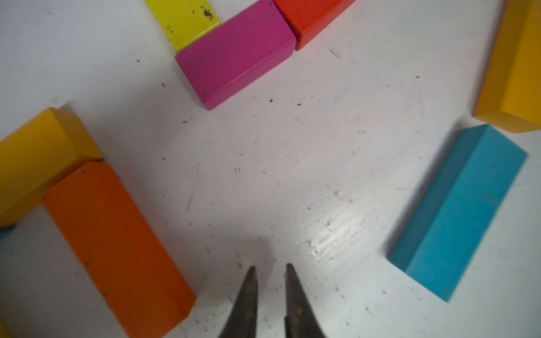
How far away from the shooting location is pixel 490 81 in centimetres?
11.4

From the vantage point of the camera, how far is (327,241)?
11.2cm

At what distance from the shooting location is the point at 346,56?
0.117m

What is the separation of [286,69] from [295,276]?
10.5 cm

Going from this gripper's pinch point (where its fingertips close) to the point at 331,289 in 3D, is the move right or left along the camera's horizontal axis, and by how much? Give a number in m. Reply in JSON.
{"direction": "right", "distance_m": 0.036}

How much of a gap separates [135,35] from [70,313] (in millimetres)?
153

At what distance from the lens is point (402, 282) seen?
112 mm

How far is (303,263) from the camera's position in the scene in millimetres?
111

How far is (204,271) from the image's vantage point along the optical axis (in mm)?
109

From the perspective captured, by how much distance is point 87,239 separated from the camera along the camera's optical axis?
0.093 m

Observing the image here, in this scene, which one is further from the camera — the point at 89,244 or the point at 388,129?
the point at 388,129

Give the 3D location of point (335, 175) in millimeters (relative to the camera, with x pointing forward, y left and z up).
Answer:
(114, -40, -5)

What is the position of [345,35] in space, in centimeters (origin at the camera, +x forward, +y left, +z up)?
(11.8, -4.7, 7.6)

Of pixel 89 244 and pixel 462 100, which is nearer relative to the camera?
pixel 89 244

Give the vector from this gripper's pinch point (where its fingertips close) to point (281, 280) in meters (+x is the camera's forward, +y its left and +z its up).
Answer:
(0.016, -0.007, -0.012)

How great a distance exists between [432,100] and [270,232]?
12.6 centimetres

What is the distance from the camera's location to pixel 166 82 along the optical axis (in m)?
0.112

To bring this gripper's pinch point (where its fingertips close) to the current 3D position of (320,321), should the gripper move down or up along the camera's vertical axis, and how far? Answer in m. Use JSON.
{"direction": "down", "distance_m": 0.035}

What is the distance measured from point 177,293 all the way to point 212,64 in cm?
11.2

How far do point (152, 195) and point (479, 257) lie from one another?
19.8cm

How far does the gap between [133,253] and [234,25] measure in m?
0.121

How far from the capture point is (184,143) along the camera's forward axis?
0.364ft

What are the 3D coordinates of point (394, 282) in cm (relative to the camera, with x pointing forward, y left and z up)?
(11.2, -7.4, -6.4)

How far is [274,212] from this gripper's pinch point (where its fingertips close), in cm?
3.0
